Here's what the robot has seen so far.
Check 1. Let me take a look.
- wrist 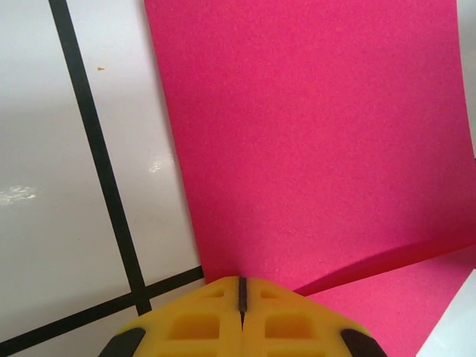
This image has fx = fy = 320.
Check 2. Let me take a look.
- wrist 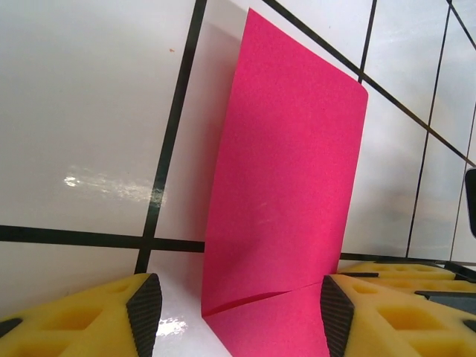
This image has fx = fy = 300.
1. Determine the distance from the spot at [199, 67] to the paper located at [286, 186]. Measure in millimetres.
Roughly 58 millimetres in a straight line.
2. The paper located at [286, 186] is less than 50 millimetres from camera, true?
nope
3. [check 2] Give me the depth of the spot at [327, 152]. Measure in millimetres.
Maybe 136 millimetres.
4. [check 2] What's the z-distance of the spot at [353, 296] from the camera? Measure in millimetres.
Looks like 74 millimetres.
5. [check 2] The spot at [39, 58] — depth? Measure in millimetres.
74 millimetres or so.
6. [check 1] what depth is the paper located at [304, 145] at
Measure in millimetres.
Estimated at 96 millimetres.
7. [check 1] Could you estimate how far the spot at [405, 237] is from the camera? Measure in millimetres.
Estimated at 107 millimetres.
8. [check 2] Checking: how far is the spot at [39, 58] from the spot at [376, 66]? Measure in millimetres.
Around 166 millimetres, point to point.
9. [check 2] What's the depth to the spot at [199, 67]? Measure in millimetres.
Roughly 101 millimetres from the viewpoint.
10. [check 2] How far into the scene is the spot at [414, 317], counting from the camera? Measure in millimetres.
The depth is 70 millimetres.
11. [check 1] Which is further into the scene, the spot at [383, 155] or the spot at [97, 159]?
The spot at [383, 155], it's more distant.
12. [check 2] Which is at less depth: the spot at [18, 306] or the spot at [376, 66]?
I'd say the spot at [18, 306].
